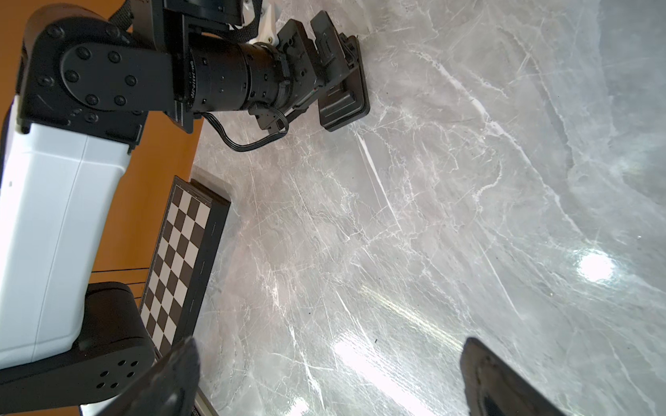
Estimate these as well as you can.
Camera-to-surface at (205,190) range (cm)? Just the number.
54.7
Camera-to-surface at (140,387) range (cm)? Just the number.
7.2
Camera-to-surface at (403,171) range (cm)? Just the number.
31.8
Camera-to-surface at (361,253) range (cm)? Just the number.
33.7
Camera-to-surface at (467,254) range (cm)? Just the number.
27.1
